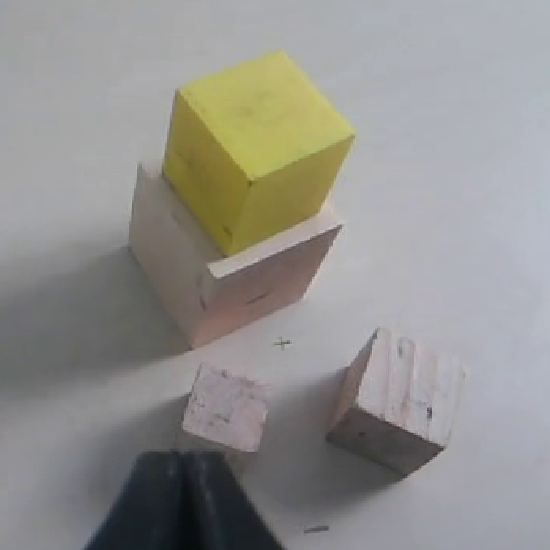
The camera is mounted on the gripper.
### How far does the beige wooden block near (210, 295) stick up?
approx. 80 mm

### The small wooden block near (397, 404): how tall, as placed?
approx. 50 mm

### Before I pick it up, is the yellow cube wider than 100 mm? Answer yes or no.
no

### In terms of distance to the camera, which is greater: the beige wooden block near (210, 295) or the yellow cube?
the beige wooden block

